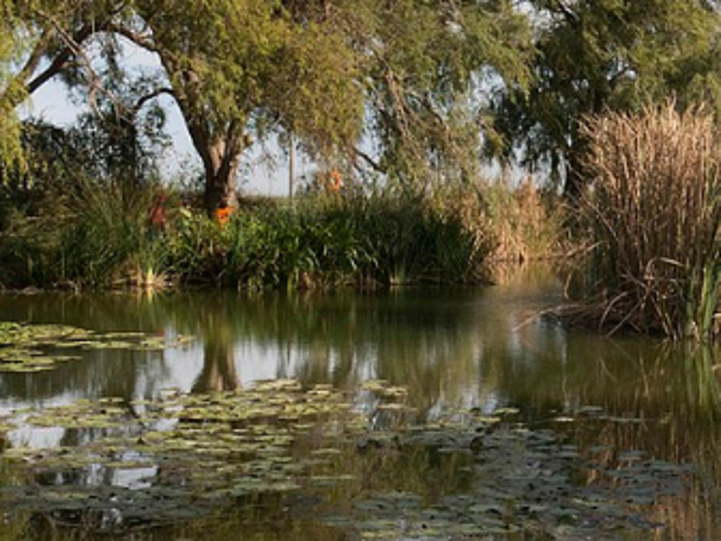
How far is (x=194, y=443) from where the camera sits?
14.6 ft

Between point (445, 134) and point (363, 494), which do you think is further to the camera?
point (445, 134)

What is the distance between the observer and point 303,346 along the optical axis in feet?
24.0

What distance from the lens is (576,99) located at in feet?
52.7

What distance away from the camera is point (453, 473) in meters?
3.93

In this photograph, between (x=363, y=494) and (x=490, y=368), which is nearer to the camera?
(x=363, y=494)

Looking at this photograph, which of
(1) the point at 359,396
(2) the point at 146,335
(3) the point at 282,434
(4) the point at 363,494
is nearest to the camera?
(4) the point at 363,494

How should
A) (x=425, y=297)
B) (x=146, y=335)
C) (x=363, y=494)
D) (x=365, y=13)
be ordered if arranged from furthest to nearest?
(x=365, y=13) → (x=425, y=297) → (x=146, y=335) → (x=363, y=494)

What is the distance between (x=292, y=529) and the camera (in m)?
3.30

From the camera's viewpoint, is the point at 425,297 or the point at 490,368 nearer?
the point at 490,368

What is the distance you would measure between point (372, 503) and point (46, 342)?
4.23m

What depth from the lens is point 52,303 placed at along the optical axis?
1021 centimetres

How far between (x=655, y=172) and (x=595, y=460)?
10.2ft

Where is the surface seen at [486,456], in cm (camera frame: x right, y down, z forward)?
(36, 53, 416)

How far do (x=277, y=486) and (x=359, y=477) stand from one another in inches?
9.5

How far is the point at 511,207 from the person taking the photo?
13.0 m

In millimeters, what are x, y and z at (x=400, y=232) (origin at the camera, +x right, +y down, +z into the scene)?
(322, -304, 11854)

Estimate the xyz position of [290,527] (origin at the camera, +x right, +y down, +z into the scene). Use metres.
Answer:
(-0.15, 0.57, 3.32)

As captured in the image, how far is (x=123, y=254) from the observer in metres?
11.5

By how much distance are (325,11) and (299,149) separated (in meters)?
1.66

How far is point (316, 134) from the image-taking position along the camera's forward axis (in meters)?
11.9

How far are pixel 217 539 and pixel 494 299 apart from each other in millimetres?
7234

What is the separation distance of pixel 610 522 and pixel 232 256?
8710 mm
